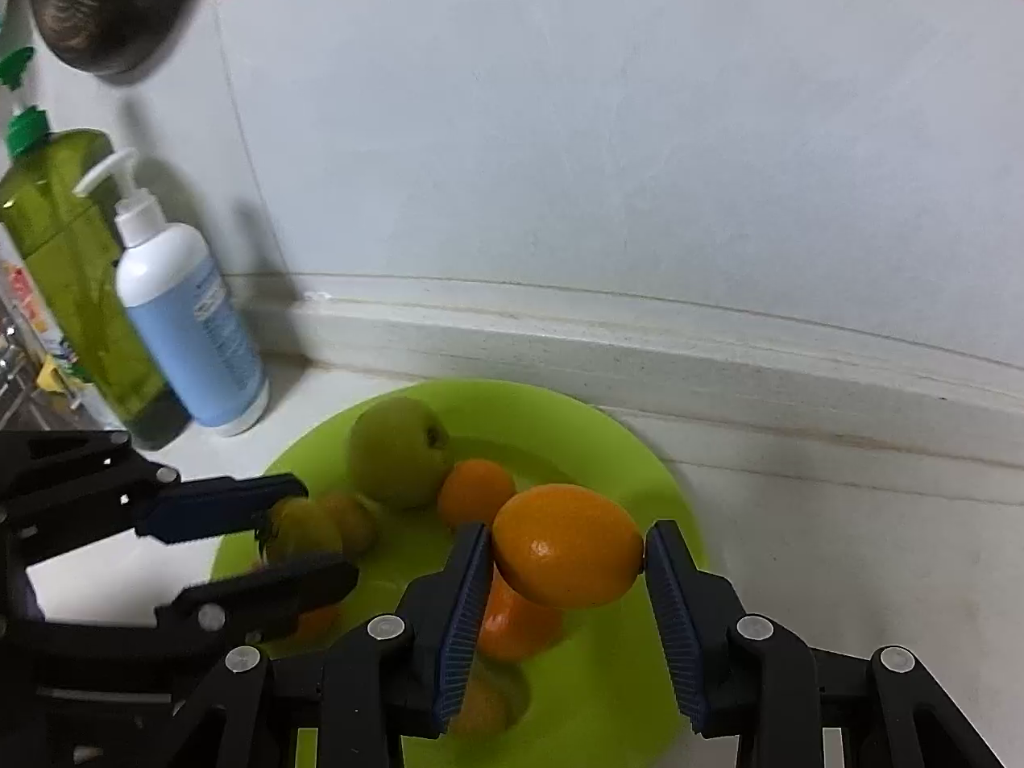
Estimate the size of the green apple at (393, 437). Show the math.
Physical size ≈ 4.9 cm
Opposite edges: (386, 398), (408, 508)
Apparent size = √((408 - 386)² + (508 - 398)²) = 112 px
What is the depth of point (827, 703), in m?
0.062
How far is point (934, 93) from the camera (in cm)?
12.6
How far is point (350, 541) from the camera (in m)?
0.195
